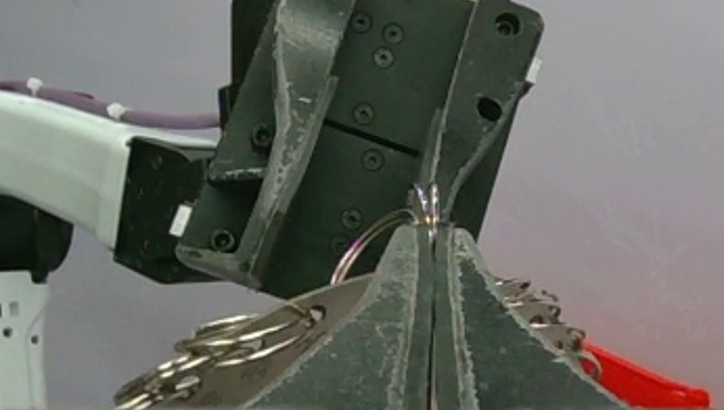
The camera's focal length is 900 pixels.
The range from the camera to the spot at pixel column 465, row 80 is 240 mm.
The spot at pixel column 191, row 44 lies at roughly 753 mm from the camera.
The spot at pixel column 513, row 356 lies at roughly 92 mm from the camera.
